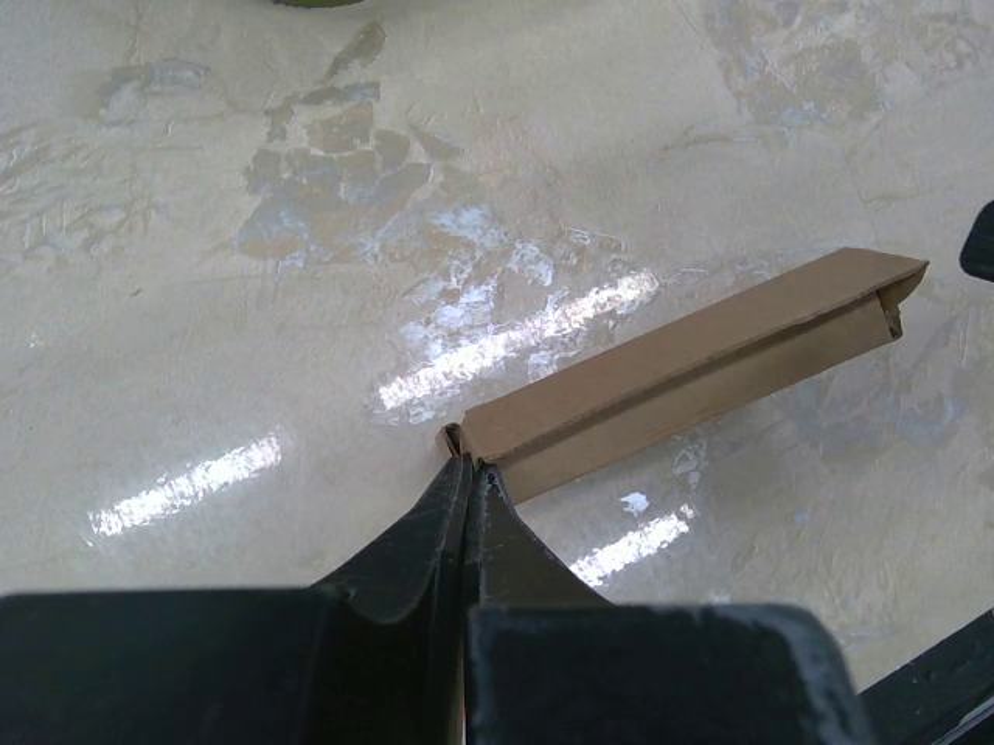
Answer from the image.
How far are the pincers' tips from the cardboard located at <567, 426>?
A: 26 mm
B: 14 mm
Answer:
A
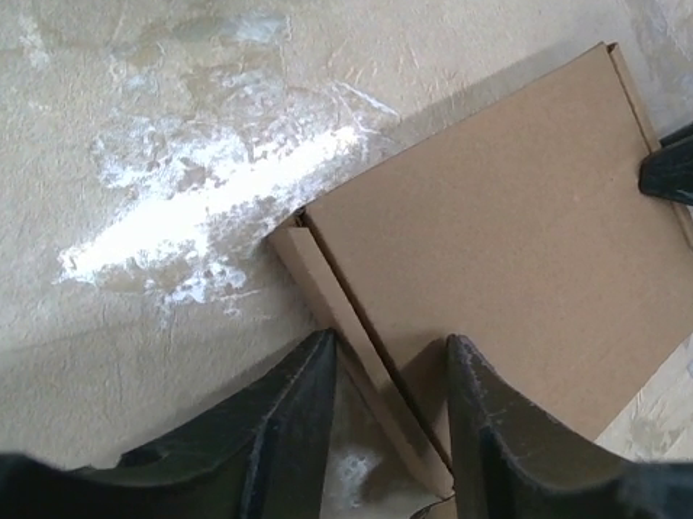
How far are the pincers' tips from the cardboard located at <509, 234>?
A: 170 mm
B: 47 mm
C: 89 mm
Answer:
B
